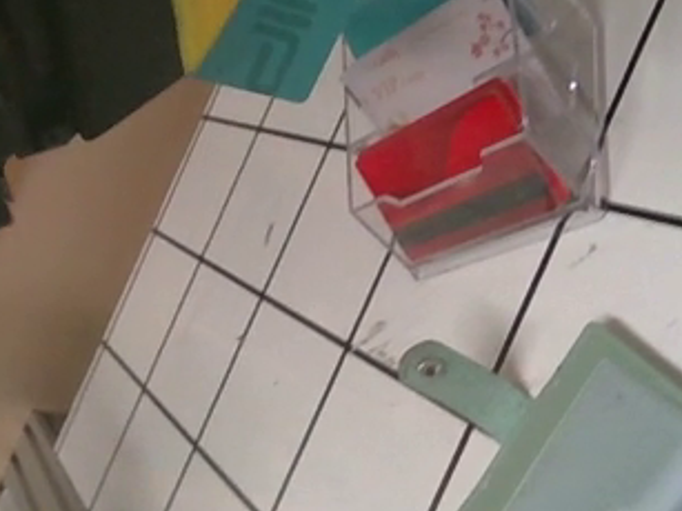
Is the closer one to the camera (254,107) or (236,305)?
(236,305)

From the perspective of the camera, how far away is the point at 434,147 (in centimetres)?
37.6

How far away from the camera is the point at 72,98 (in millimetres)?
243

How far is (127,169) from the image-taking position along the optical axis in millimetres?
753

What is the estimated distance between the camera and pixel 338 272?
47.7 centimetres

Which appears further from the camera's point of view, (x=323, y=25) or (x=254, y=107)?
(x=254, y=107)

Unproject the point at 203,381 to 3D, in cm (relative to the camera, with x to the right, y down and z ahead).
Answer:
(-8.7, 7.9, 54.8)

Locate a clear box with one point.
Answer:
[476,121]

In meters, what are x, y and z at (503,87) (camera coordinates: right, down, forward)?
(0.063, -0.066, 0.348)

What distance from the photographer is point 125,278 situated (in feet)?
2.540

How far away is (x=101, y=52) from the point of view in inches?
9.37

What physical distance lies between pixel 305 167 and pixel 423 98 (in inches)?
6.54

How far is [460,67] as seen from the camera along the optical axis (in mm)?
375

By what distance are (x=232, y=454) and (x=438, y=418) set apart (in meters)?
0.159

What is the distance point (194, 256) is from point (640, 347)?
37.6cm

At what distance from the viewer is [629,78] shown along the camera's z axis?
0.364 m

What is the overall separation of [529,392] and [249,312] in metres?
0.227
